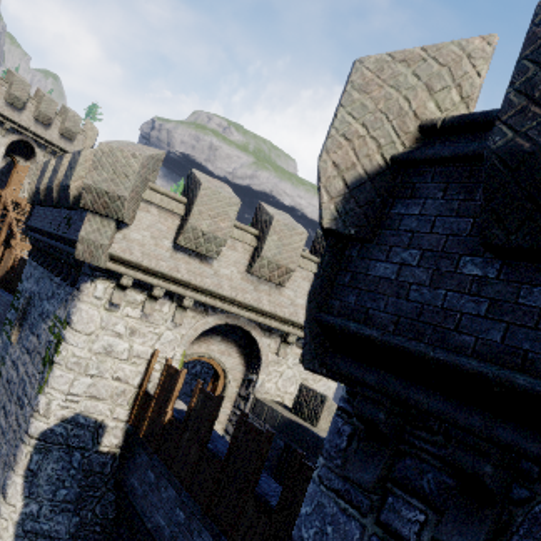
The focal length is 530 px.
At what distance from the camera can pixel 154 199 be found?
46.5ft

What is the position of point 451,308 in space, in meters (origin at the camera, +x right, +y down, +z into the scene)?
(1.38, 0.29, 4.40)

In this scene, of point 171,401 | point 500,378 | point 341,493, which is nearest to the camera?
point 500,378

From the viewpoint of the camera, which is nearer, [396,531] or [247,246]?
[396,531]

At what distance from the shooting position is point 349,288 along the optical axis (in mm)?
5342

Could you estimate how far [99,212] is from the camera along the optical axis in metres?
13.6

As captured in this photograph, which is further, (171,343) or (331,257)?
(171,343)

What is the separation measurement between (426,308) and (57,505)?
526 inches

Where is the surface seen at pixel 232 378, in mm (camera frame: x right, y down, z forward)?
(-1351, 3592, 17806)

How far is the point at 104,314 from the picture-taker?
14.4m

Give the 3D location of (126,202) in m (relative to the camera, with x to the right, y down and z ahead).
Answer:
(-3.75, -1.73, 13.31)

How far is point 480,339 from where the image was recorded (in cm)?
413

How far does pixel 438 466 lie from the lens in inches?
180

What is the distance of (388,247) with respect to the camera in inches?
202

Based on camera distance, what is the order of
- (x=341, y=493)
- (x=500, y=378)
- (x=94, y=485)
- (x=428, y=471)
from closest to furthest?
1. (x=500, y=378)
2. (x=428, y=471)
3. (x=341, y=493)
4. (x=94, y=485)

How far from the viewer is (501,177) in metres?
3.90

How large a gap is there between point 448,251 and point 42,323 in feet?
48.4

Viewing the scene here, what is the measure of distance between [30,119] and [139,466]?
30380 millimetres

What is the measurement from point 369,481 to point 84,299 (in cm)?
1110

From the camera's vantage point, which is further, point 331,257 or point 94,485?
point 94,485

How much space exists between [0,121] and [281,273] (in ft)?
91.3

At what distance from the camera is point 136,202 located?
543 inches

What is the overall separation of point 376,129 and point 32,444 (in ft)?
41.9
